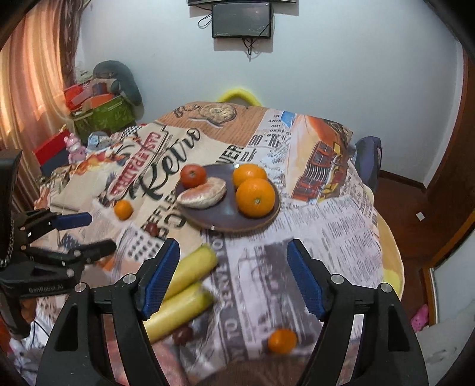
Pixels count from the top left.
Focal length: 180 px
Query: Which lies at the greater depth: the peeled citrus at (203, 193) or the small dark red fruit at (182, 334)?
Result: The peeled citrus.
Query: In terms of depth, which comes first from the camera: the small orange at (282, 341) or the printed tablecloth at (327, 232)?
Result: The small orange.
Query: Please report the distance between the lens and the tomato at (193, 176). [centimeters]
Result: 32.2 centimeters.
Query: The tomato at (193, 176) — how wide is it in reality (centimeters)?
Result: 4.9 centimeters.
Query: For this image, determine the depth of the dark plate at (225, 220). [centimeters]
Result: 29.6 centimeters.
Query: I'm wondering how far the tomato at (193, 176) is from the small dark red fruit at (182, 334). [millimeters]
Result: 253 millimeters.
